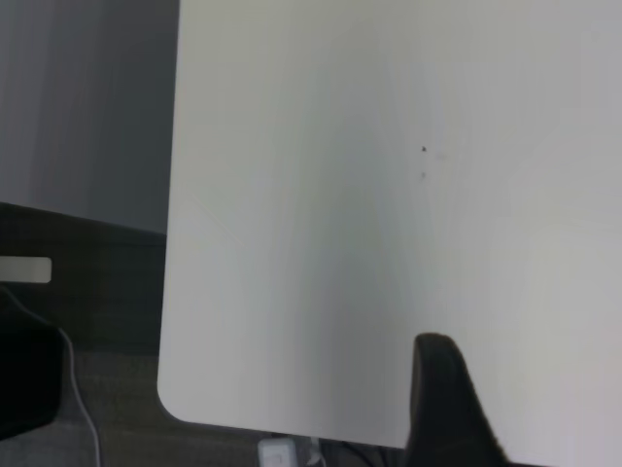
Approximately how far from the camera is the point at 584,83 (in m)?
0.461

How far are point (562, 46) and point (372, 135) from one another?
0.525ft

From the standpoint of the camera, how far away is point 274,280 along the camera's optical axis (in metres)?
0.503

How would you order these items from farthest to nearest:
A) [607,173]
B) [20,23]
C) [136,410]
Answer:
[136,410], [20,23], [607,173]

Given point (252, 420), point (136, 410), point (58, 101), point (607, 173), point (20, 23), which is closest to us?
point (607, 173)

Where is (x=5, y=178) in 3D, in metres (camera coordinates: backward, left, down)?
(-0.741, 0.385, -0.077)

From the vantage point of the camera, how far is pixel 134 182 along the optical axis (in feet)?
3.289

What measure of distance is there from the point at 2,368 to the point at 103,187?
709 mm

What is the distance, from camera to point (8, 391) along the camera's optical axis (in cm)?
140.9

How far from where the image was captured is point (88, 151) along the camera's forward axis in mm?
872

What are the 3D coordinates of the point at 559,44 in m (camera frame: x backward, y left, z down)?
(-0.468, -0.188, -0.153)

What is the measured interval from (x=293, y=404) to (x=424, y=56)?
30.5 centimetres

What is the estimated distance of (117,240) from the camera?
156.2 cm

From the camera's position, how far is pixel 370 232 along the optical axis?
48.7cm

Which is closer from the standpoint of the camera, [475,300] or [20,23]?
[475,300]

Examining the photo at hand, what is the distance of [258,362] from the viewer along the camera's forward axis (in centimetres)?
50.0

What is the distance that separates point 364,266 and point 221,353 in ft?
0.474

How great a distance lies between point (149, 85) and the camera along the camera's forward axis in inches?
38.54

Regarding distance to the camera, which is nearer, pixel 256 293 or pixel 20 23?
pixel 256 293

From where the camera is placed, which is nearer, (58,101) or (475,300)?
(475,300)

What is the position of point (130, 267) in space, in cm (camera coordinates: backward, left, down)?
(-154.6, 48.3, 6.8)

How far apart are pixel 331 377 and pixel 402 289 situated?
92mm

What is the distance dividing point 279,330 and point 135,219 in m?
0.607
